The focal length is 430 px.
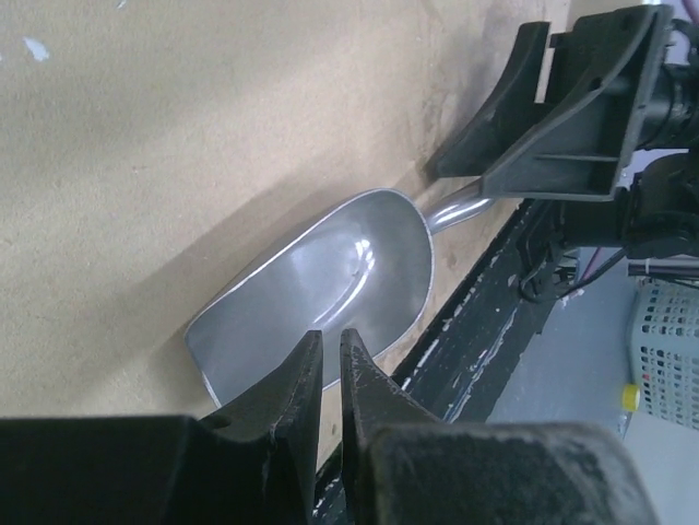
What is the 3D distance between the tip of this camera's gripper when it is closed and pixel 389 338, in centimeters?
8.1

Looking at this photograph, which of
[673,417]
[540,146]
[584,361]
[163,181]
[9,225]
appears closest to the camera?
[9,225]

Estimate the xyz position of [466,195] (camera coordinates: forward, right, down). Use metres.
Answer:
(0.259, 0.068, -0.043)

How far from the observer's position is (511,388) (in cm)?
40.6

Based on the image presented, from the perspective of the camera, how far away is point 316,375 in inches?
3.94

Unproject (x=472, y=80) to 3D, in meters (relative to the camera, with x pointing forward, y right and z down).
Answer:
(0.339, 0.094, -0.149)

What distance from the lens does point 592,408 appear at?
614 millimetres

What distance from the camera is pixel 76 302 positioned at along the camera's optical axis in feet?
0.493

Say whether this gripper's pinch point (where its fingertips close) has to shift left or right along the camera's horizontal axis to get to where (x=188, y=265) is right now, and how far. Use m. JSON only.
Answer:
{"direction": "left", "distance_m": 0.062}

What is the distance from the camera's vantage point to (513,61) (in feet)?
0.948

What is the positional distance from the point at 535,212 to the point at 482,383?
184mm

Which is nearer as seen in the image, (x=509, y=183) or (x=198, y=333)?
(x=198, y=333)

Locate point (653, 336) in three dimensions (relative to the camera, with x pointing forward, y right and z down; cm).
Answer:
(69.1, 49.1, 11.5)

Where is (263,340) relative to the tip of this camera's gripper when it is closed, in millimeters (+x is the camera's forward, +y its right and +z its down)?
(56, -36, 11)

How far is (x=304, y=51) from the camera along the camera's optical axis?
21.7cm

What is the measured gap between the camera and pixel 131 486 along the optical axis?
3.1cm

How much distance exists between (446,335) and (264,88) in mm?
218

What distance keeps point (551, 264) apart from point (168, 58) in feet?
1.319

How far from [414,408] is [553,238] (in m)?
0.410

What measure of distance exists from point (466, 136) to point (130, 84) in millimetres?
203

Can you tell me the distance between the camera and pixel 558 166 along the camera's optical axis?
0.249 meters

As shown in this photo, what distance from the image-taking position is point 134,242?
0.164 metres

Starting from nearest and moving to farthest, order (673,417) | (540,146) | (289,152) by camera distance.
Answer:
(289,152) < (540,146) < (673,417)

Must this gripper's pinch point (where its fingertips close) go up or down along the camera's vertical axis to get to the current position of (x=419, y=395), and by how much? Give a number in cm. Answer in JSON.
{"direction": "down", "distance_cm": 6.8}

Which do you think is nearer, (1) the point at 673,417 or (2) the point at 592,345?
(2) the point at 592,345

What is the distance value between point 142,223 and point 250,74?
8.6cm

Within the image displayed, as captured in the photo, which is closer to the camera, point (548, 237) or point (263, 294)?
point (263, 294)
